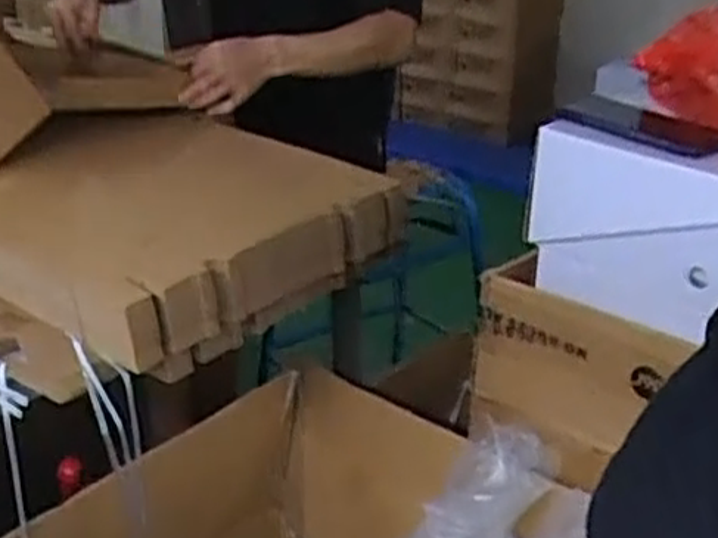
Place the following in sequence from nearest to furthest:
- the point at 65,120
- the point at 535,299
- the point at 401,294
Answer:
the point at 535,299, the point at 65,120, the point at 401,294

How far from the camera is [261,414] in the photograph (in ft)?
3.916

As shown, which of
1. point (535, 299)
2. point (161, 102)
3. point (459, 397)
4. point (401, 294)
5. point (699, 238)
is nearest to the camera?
point (699, 238)

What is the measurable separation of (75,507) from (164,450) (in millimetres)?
119

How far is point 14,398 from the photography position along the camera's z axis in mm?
938

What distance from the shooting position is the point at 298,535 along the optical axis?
1360 millimetres

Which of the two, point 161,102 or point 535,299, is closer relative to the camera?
point 535,299

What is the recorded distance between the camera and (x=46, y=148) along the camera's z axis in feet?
3.660

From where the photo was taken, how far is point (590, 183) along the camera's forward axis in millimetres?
937

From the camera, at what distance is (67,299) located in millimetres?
923

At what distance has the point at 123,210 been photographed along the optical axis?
1191mm

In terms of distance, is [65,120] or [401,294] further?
[401,294]

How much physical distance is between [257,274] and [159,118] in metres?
0.412

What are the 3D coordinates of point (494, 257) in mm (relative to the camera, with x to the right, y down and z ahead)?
(305, -27, 2221)

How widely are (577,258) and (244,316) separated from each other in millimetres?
332

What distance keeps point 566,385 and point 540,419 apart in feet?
0.163

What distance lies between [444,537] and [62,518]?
1.291ft

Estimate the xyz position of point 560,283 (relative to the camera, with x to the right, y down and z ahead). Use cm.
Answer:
(20.2, 1.5, 99.1)

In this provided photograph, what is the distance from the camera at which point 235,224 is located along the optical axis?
4.079 ft

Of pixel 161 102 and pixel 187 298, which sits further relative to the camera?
pixel 161 102

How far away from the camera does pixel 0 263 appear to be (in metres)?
0.988

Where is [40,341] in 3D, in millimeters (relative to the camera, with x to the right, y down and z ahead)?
(-321, 73, 969)

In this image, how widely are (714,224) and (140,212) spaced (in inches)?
26.39
